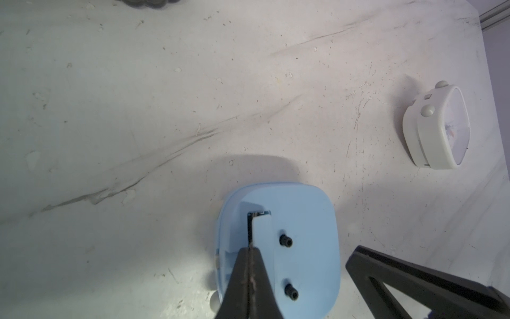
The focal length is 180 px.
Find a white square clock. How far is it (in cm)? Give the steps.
Pixel: (436, 127)
Edge pixels: (428, 91), (445, 169)
Apparent span = √((445 - 428)² + (169 - 91)²) = 80 px
True span ≈ 9.7 cm
Depth = focal length × true span / apparent span = 180 × 9.7 / 80 = 21.8 cm
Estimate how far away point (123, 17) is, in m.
0.136
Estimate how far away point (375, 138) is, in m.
0.231
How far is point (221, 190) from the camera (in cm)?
14.7
